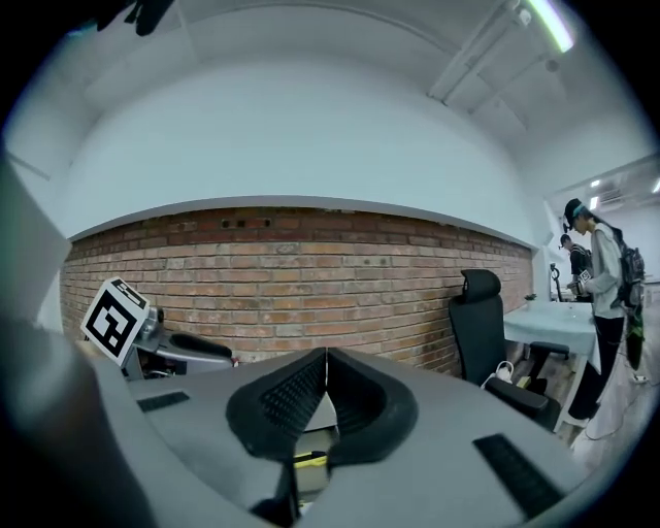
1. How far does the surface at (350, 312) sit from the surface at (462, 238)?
33.7 in
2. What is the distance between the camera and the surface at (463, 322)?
22.8 in
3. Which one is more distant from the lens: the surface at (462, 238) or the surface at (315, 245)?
The surface at (462, 238)
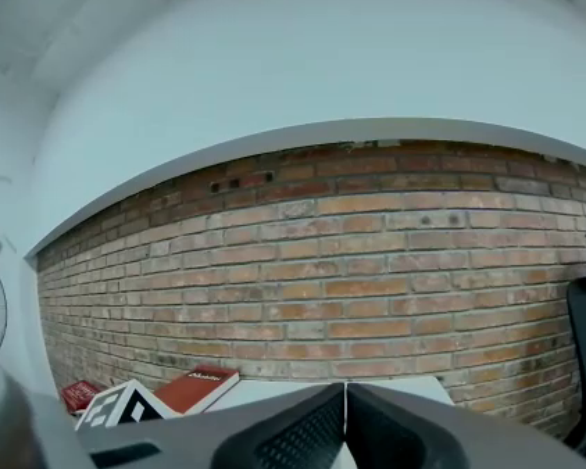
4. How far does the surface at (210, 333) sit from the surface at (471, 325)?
31.0 in
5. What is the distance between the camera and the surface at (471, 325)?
15.5 in
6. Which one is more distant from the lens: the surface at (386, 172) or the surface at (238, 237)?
The surface at (238, 237)
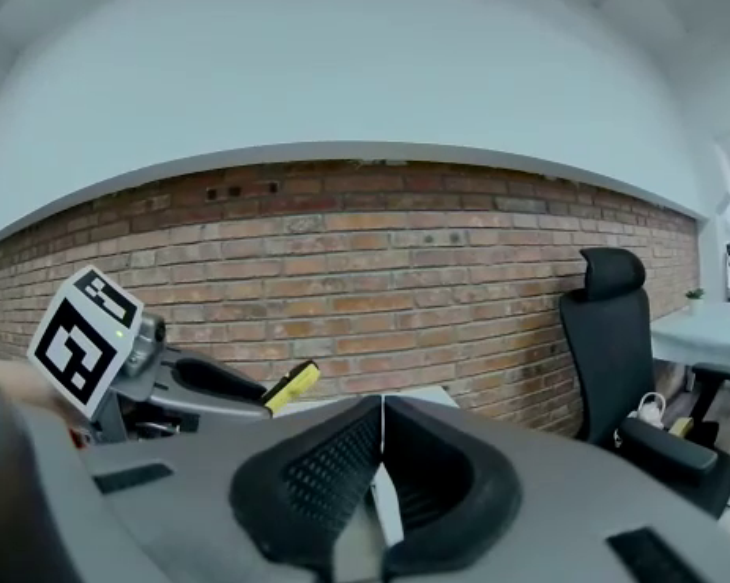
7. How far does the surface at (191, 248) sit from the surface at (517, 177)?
41.3 in
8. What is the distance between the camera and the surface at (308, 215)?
24.8 in
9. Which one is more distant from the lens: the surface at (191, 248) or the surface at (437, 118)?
The surface at (191, 248)
